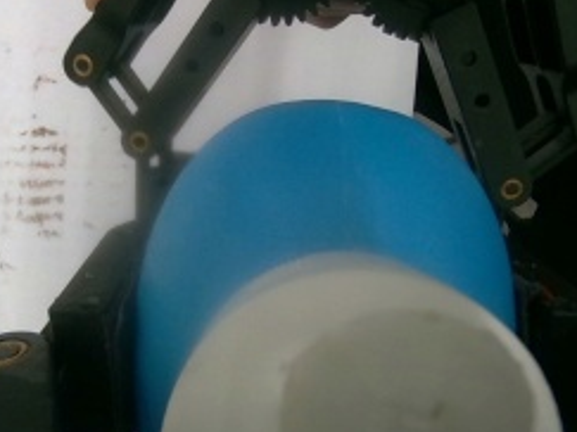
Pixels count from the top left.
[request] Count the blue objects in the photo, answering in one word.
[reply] One
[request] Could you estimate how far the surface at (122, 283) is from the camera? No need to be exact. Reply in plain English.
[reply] It's about 81 millimeters away.
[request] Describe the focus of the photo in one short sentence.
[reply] The image is soft and somewhat blurry, especially on the nearest object.
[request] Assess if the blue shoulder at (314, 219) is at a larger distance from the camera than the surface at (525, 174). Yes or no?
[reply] no
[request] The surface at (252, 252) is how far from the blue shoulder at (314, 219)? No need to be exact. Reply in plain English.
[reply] I get 10 millimeters.
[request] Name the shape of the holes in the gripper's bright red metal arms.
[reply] The arms are black, not red; their holes are round.
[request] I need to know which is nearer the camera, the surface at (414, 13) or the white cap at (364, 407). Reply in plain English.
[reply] The white cap at (364, 407) is the nearer one.
